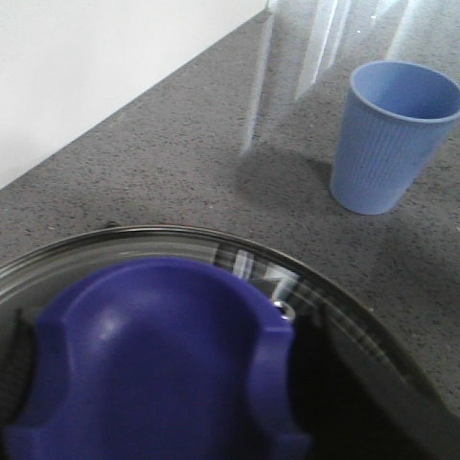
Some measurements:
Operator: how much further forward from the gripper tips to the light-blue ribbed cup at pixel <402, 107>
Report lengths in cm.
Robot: 28.6
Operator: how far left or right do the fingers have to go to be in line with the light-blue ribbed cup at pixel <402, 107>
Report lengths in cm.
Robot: right: 18.5
